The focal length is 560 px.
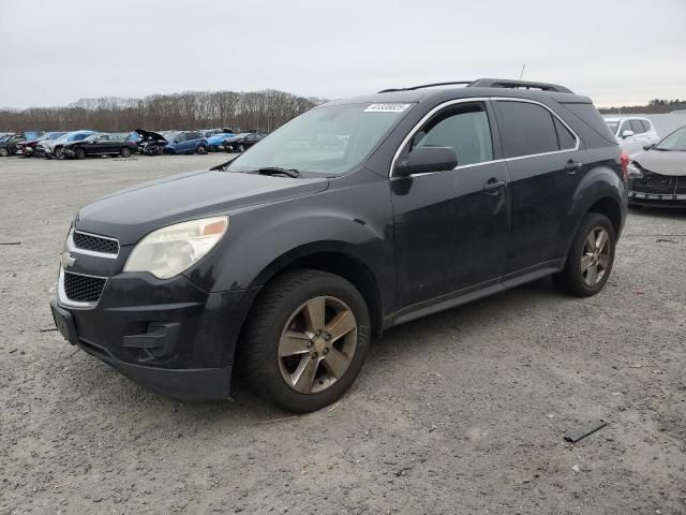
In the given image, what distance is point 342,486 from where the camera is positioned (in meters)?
2.58

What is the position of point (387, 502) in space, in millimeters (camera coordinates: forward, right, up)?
(2471, 195, -1073)

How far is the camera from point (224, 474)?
8.80ft

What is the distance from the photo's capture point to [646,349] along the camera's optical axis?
4.02 metres

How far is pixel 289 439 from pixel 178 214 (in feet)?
4.31

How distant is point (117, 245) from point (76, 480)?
114 centimetres

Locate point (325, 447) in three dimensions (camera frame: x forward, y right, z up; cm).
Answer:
(288, -9, -97)

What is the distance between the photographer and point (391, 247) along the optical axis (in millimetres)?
3438

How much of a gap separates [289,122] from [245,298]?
2.27 metres

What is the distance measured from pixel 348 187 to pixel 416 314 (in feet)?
3.22

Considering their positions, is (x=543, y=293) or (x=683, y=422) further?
(x=543, y=293)

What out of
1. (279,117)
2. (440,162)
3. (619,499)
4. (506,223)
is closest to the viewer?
(619,499)

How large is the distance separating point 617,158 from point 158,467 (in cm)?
465

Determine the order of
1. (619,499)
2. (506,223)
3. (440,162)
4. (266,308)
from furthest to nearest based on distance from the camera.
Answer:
(506,223)
(440,162)
(266,308)
(619,499)

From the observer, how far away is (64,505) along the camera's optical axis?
8.14 ft

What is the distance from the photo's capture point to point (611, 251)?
5277mm

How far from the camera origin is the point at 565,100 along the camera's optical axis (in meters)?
4.94

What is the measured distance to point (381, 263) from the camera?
3.39 m

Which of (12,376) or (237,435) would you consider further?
(12,376)

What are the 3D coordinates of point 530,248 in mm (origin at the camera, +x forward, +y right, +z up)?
(4391, 1457, 71)

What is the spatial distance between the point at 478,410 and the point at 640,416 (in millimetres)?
886

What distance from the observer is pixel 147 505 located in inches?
97.6
